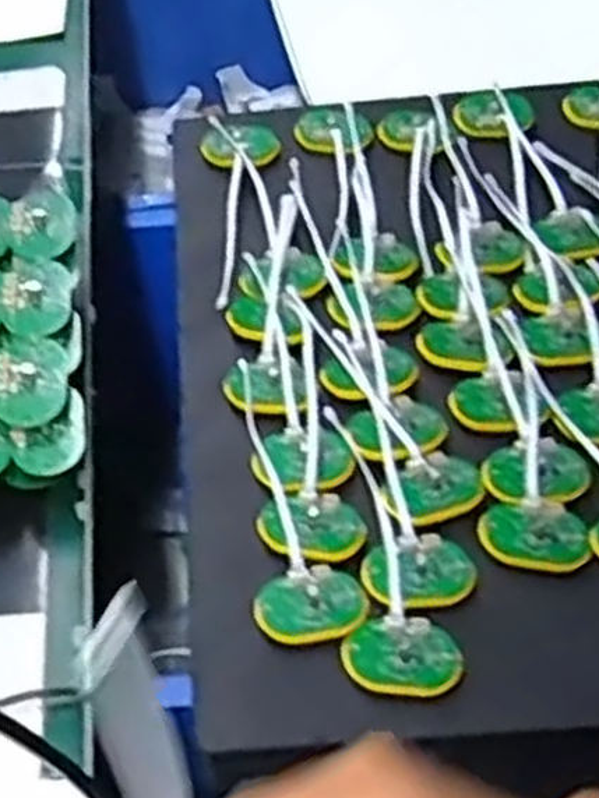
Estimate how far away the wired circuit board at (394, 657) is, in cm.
51.8
